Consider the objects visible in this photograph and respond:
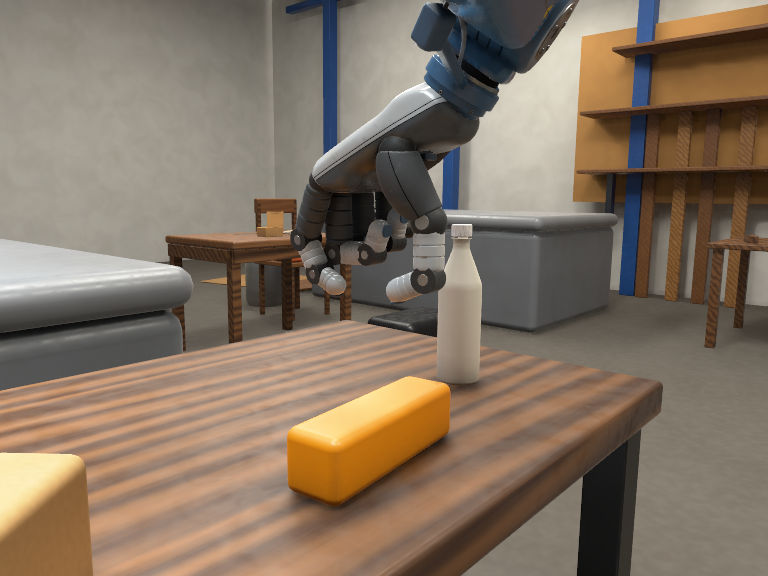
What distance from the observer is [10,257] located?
177.0 centimetres

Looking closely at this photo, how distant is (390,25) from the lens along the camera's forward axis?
8.646 m

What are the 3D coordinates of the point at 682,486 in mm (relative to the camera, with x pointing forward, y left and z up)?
(2176, -1082, -720)

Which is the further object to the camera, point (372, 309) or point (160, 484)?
point (372, 309)

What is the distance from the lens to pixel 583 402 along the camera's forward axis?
2.502ft

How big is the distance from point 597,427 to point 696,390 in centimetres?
300.5

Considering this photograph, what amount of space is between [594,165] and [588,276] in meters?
1.973

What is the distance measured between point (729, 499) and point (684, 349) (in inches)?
90.44

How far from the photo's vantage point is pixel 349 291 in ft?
13.761

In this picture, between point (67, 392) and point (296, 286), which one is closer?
point (67, 392)

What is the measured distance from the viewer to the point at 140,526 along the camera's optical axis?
0.467 m

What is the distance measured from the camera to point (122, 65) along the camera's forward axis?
338.80 inches

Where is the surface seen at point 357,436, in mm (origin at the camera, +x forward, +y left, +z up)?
(506, 22, -125)

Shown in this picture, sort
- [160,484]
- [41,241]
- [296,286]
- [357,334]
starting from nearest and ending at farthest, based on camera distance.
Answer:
[160,484] → [357,334] → [296,286] → [41,241]

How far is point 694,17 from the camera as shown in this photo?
586.1 centimetres

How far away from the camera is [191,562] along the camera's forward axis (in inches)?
16.61

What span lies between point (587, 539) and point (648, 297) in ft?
19.944

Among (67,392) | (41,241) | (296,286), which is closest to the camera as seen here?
(67,392)

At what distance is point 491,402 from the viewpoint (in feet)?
2.491

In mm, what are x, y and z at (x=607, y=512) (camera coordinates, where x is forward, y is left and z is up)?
(851, -317, -318)

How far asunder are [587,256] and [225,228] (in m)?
6.730

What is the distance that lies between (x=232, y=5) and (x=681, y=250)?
25.904 ft

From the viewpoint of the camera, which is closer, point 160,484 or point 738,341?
point 160,484
